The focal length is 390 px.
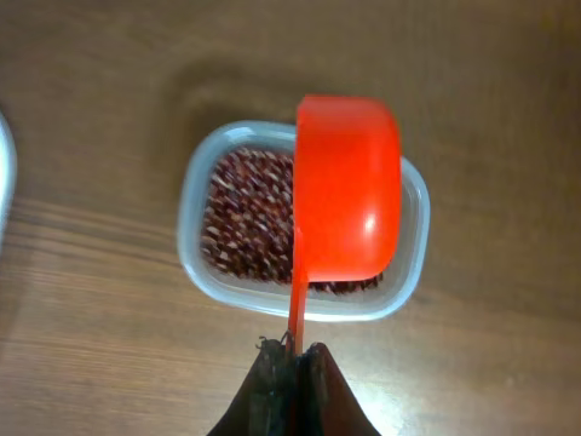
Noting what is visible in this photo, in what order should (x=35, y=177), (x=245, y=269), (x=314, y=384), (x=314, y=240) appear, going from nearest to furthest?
(x=314, y=384), (x=314, y=240), (x=245, y=269), (x=35, y=177)

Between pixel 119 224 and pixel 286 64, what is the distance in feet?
0.604

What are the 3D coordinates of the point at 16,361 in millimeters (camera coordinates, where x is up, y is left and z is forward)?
(-106, 202, 293)

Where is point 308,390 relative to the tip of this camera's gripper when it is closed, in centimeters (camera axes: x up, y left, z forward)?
(0.3, -0.1, -2.2)

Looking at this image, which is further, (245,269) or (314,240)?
(245,269)

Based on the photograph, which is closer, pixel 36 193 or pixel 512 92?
pixel 36 193

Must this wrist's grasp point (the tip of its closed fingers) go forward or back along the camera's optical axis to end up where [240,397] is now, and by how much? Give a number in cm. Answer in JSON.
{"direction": "back", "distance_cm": 2.9}

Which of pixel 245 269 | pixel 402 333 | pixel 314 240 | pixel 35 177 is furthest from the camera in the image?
pixel 402 333

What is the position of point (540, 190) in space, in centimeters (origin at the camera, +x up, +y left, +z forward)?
(2.6, -23.7, 36.2)

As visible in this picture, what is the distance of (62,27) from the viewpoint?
0.296 meters

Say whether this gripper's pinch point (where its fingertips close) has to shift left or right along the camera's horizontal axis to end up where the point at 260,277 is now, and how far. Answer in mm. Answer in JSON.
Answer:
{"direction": "left", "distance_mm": 23}

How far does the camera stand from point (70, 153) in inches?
11.72

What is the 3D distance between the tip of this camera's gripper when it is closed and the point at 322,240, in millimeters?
30

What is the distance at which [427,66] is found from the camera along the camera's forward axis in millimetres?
344

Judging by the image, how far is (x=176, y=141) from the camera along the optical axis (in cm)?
31.0

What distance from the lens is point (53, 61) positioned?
295mm

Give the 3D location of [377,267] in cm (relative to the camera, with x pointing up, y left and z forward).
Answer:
(-1.3, -2.2, 10.1)

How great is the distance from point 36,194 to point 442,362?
360 mm

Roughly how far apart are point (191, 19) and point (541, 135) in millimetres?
329

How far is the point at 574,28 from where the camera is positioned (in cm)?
36.8

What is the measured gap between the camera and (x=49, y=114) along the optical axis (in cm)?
29.5

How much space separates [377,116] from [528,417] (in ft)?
1.290

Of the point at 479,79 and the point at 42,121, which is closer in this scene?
the point at 42,121

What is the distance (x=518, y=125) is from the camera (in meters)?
0.358

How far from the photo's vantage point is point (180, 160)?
1.019 ft

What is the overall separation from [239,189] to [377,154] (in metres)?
0.178

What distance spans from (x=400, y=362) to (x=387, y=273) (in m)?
0.107
